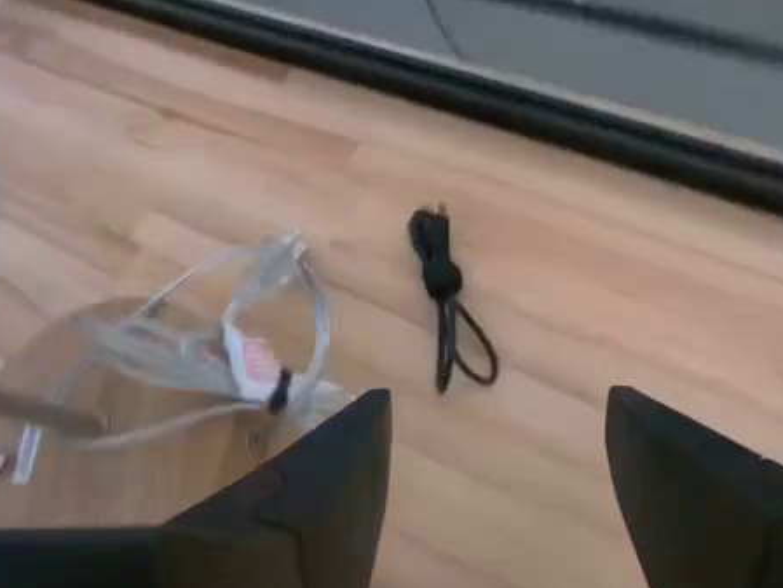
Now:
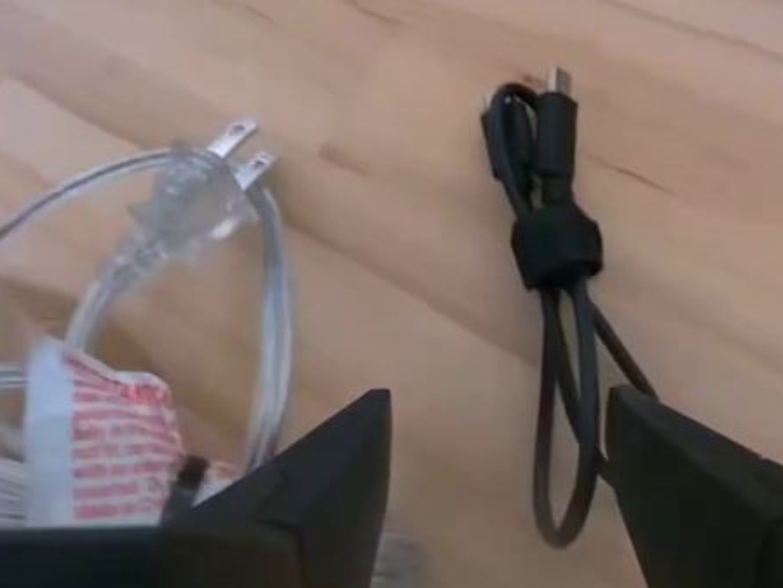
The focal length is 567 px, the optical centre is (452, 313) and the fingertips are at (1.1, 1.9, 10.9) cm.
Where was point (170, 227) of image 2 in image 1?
[266, 276]
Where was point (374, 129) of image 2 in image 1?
[355, 231]
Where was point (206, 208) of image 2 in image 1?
[282, 267]
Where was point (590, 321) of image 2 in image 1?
[456, 310]
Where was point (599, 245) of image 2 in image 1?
[460, 278]
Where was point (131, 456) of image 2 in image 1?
[266, 362]
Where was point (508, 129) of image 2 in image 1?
[420, 231]
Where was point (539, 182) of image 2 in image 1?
[434, 252]
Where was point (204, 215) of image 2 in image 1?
[281, 270]
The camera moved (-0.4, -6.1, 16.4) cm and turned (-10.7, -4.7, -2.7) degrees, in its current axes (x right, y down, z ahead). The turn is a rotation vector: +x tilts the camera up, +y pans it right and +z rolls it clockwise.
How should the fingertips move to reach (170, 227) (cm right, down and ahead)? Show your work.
Match in image 1: (266, 276)
Lens distortion: small
With the camera's turn undone = (266, 276) rotated by (10.7, 4.7, 2.7) degrees = (316, 161)
Shift in x = 316 - 170 = 146 px
Pixels from centre = 316 - 452 = -136 px
Depth = (focal length · move right - pixels from centre · move ahead) / shift = (567 · (-0.4) - (-136) · 16.4) / 146 = (-226.8 - (-2230.4)) / 146 = 2003.6 / 146 = 13.7 cm
Right of the camera = (x - centre x) · depth / focal length = (170 - 452) · 13.7 / 567 = -6.8 cm
Down from the camera = (y - centre y) · depth / focal length = (227 - 313) · 13.7 / 567 = -2.1 cm
From the fingertips = (right, down, depth) - fingertips = (-6.8, -2.1, 13.7) - (1.1, 1.9, 10.9) = (-7.9, -4.0, 2.8) cm
Between the fingers? no
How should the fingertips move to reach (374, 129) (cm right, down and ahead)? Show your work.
Match in image 1: (355, 231)
Lens distortion: small
With the camera's turn undone = (355, 231) rotated by (10.7, 4.7, 2.7) degrees = (406, 116)
Shift in x = 406 - 374 = 32 px
Pixels from centre = 406 - 452 = -46 px
Depth = (focal length · move right - pixels from centre · move ahead) / shift = (567 · (-0.4) - (-46) · 16.4) / 32 = (-226.8 - (-754.4)) / 32 = 527.6 / 32 = 16.5 cm
Right of the camera = (x - centre x) · depth / focal length = (374 - 452) · 16.5 / 567 = -2.3 cm
Down from the camera = (y - centre y) · depth / focal length = (129 - 313) · 16.5 / 567 = -5.4 cm
From the fingertips = (right, down, depth) - fingertips = (-2.3, -5.4, 16.5) - (1.1, 1.9, 10.9) = (-3.4, -7.3, 5.6) cm
Between the fingers? no
